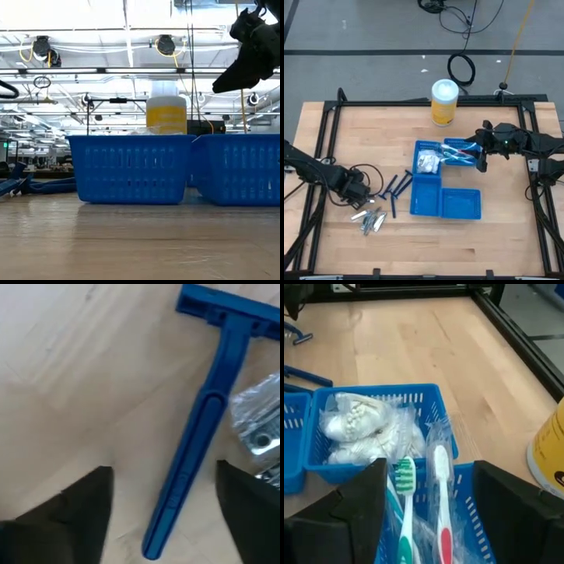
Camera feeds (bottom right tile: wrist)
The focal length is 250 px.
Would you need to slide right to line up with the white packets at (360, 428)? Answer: no
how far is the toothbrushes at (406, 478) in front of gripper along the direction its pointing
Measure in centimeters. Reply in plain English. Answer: Along the gripper's pointing direction, the toothbrushes at (406, 478) lies ahead of the fingertips by 7.8 centimeters.
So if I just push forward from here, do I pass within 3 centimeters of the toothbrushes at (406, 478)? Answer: no
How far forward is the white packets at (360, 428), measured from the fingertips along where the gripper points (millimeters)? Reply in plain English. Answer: Along the gripper's pointing direction, the white packets at (360, 428) lies ahead of the fingertips by 125 millimeters.
